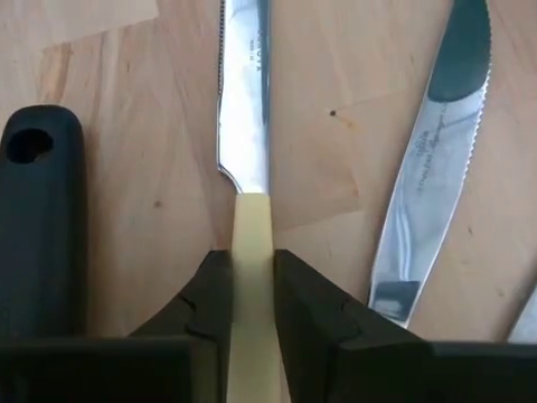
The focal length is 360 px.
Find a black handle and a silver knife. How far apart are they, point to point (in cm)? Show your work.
Black handle: at (30, 279), depth ~ 9.0 cm
Silver knife: at (435, 161), depth ~ 10.7 cm
Gap in the image plane ~ 11.5 cm
Depth gap = 10.7 - 9.0 = 1.7 cm
Total distance = sqrt(gap in the image plane**2 + depth gap**2) = sqrt(11.5**2 + 1.7**2) = 11.6 cm
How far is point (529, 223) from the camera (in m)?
0.106
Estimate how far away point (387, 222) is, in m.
0.105
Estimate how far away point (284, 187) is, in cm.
10.8
